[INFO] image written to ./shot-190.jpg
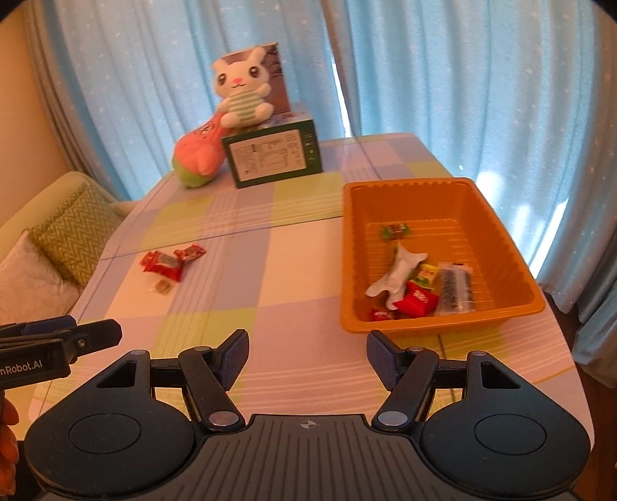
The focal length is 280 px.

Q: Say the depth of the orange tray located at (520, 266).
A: around 10.3 inches
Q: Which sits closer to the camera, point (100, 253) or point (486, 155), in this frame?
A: point (486, 155)
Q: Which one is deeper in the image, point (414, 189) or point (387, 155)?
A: point (387, 155)
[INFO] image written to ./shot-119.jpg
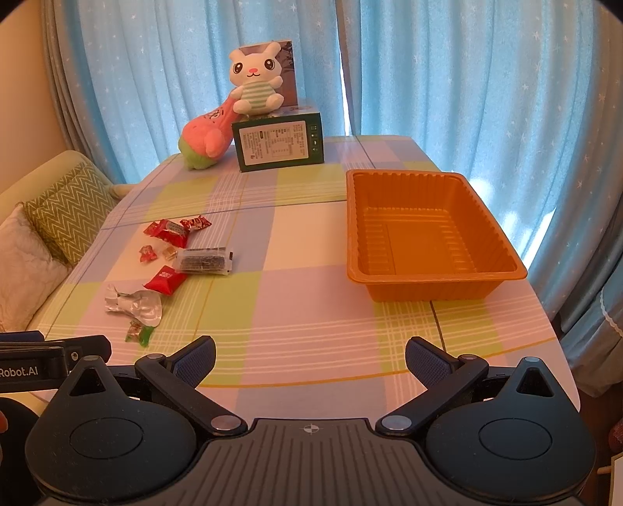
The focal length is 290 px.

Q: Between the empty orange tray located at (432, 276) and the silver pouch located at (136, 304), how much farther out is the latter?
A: around 2.6 inches
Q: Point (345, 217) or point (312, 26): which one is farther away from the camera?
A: point (312, 26)
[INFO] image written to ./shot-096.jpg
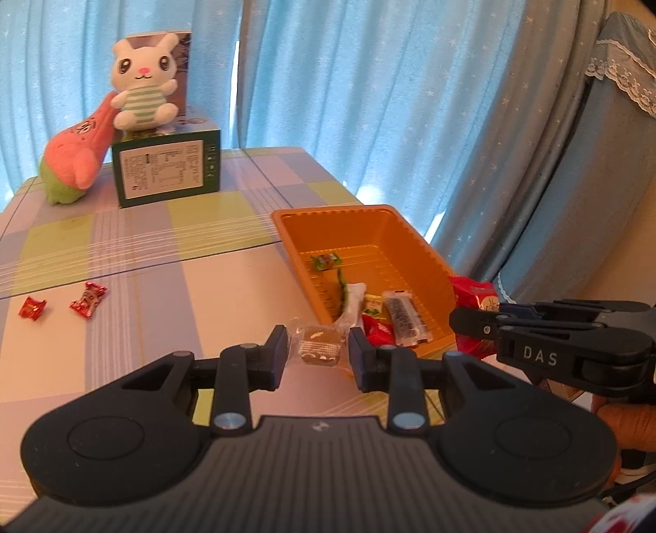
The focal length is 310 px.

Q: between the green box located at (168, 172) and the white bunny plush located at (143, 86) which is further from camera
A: the green box
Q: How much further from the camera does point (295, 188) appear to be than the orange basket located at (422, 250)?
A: around 7.5 inches
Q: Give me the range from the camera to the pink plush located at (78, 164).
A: around 16.4 inches
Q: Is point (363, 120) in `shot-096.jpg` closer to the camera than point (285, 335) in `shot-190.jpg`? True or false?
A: false
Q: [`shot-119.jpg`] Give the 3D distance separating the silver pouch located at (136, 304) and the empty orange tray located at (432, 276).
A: around 14.9 inches
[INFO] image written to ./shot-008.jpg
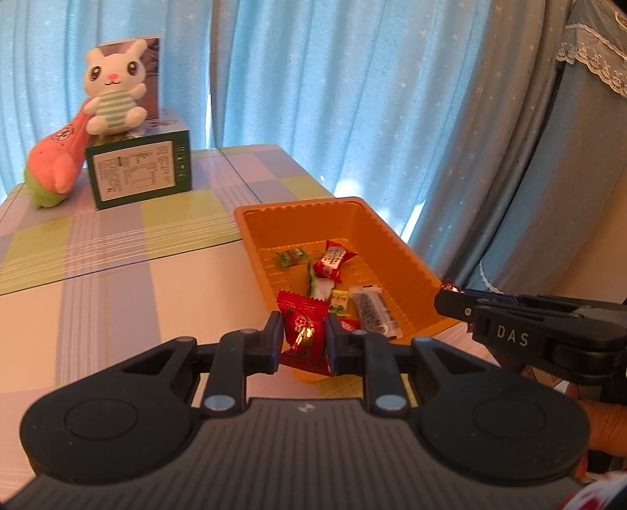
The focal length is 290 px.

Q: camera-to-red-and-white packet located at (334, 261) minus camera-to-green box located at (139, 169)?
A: around -2.5 inches
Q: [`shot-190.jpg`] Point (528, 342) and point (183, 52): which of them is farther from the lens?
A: point (183, 52)
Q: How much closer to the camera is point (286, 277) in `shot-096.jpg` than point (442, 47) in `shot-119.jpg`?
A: 7.3 inches
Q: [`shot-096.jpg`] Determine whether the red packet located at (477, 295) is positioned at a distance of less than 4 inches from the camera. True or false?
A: false
